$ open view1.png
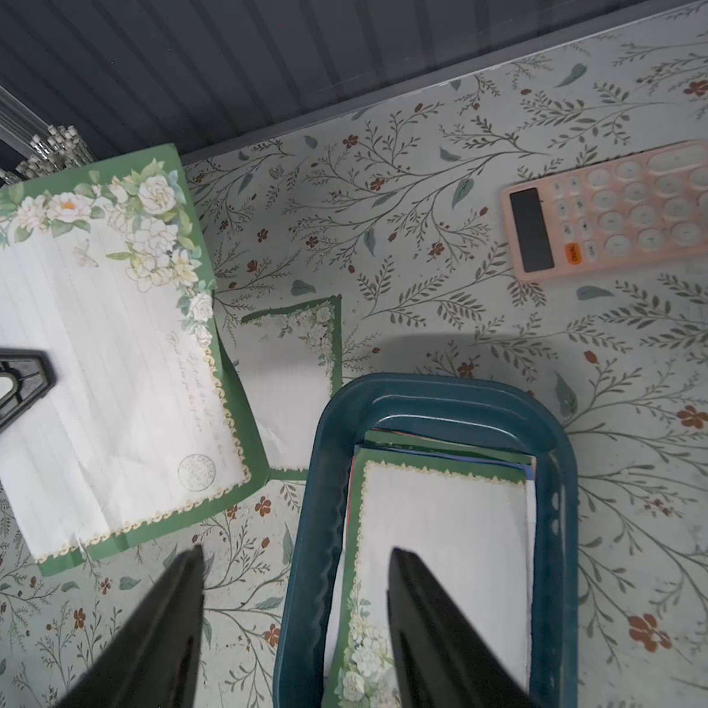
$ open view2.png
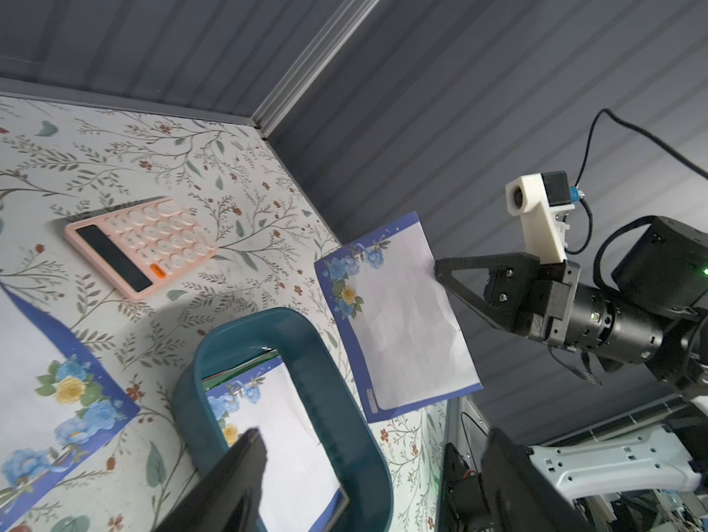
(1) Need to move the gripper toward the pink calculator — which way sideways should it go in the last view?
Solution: left
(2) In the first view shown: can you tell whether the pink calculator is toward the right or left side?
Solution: right
